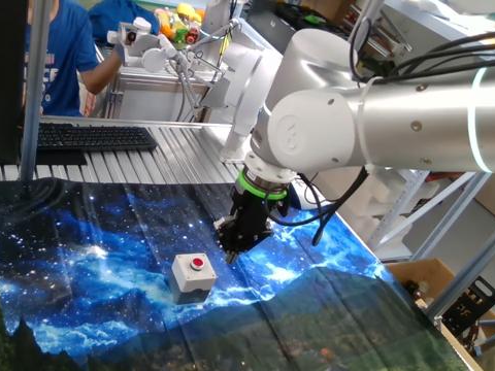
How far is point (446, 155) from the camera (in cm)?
42.7
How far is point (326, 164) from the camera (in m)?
0.531
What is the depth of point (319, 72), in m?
0.615
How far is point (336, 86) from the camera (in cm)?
58.5
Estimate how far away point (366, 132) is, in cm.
47.6
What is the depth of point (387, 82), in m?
0.481
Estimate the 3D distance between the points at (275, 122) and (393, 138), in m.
0.146
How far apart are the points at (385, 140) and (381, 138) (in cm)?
0.5
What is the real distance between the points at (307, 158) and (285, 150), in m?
0.032
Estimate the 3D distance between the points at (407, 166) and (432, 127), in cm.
5.9
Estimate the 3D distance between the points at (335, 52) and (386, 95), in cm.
17.7
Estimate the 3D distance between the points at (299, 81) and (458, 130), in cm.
27.2
